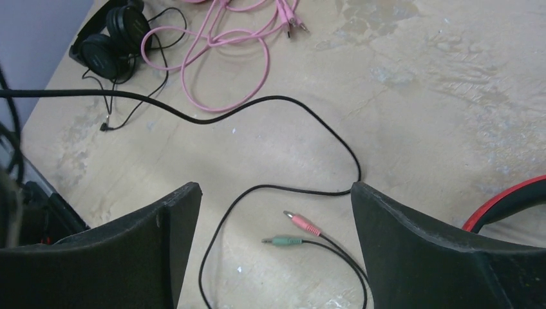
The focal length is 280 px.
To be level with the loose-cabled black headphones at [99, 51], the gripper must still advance 31.5 centimetres.
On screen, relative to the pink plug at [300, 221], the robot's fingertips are higher.
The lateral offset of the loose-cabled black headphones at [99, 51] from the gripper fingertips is 27.4 centimetres to the left.
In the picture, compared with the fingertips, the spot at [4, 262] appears lower.
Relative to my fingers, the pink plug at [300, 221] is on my right.
